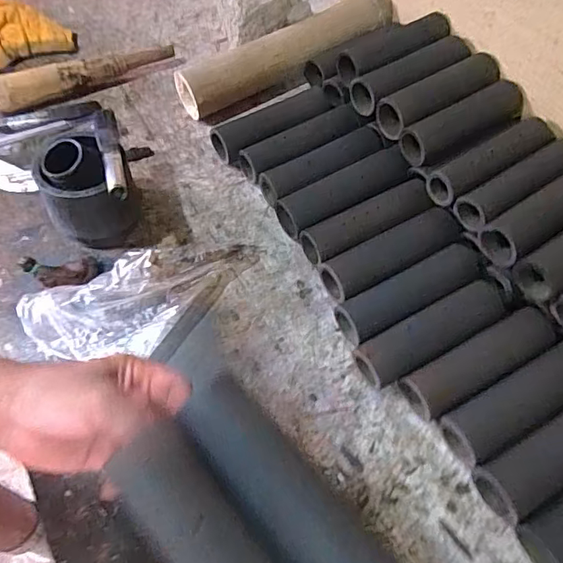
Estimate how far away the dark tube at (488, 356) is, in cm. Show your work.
Opposite edges: (411, 405), (548, 320)
Physical size ≈ 18.2 cm
Size in the image = sqrt((548 - 411)^2 + (405 - 320)^2) = 161 px
Focal length ≈ 480 px
Distance from the camera = focal length * physical size / size in the image = 480 * 18.2 / 161 = 54.3 cm
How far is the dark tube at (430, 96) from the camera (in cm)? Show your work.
Opposite edges: (377, 127), (494, 58)
Physical size ≈ 19.3 cm
Size in the image = sqrt((494 - 377)^2 + (127 - 58)^2) = 136 px
Distance from the camera = focal length * physical size / size in the image = 480 * 19.3 / 136 = 68.1 cm
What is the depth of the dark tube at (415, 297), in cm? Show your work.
Opposite edges: (340, 329), (478, 256)
Physical size ≈ 19.0 cm
Size in the image = sqrt((478 - 340)^2 + (329 - 256)^2) = 156 px
Distance from the camera = focal length * physical size / size in the image = 480 * 19.0 / 156 = 58.5 cm
